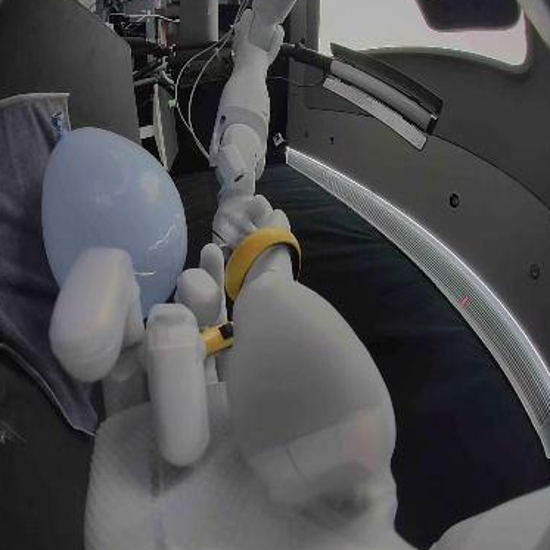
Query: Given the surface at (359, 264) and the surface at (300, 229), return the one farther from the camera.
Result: The surface at (300, 229).
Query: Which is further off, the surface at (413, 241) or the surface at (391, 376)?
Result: The surface at (413, 241).
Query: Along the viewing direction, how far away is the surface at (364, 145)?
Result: Around 1.56 meters.
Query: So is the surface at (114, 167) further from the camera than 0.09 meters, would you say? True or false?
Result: True.
